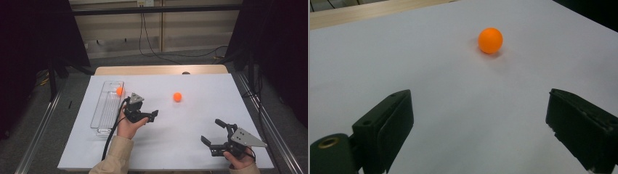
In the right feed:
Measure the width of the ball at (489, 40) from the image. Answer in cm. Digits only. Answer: 4
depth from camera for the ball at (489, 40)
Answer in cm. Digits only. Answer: 24
